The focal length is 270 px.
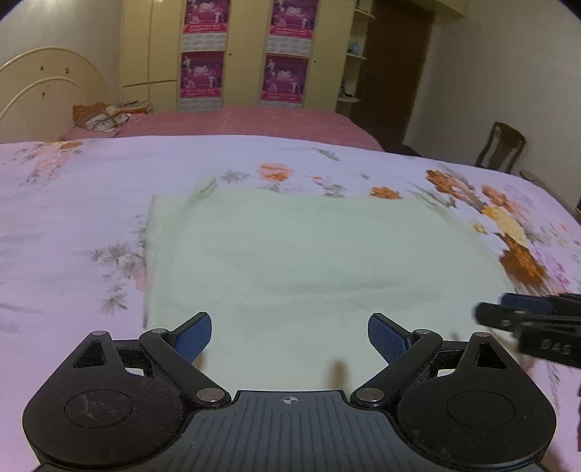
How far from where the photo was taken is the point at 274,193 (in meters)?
0.340

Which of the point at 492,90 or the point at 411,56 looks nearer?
the point at 492,90

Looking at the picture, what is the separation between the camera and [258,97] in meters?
2.179

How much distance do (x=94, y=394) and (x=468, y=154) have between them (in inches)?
120.43

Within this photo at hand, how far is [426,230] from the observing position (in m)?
0.311

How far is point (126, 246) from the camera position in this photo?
0.235 metres

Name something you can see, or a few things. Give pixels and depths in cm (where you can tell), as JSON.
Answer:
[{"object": "floral bedsheet", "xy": [65, 218], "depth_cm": 24.5}, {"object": "cream headboard", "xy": [47, 87]}, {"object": "pale green garment", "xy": [297, 261], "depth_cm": 25.0}, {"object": "pink bed", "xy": [236, 121], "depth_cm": 142.2}, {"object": "wooden chair", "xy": [500, 147], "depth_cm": 172.9}]

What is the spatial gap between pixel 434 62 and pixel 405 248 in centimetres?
355.4

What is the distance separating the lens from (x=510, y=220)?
16.24 inches

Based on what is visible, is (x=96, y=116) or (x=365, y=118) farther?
(x=365, y=118)

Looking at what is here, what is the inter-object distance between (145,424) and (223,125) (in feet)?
5.053

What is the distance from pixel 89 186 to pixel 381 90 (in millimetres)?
3263

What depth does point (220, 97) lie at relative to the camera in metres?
2.112

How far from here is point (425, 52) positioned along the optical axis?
7.647ft

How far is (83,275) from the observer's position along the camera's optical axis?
0.197 meters

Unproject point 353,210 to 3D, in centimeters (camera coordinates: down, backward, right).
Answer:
(-5.2, -32.8, 7.7)

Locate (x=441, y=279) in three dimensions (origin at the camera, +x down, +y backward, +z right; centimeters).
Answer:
(2.9, -24.7, 15.4)
